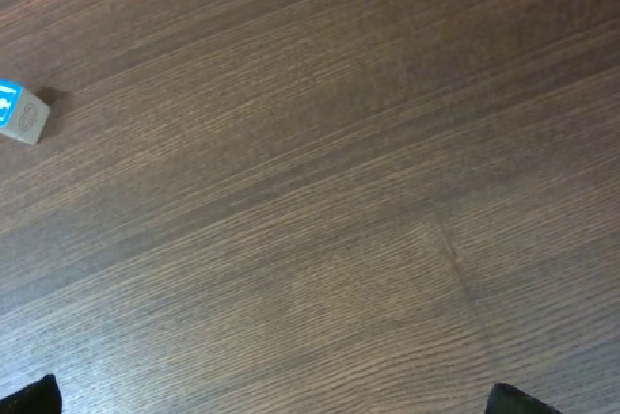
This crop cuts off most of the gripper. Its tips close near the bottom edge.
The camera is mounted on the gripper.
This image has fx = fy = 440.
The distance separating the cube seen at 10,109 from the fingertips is 284 mm.
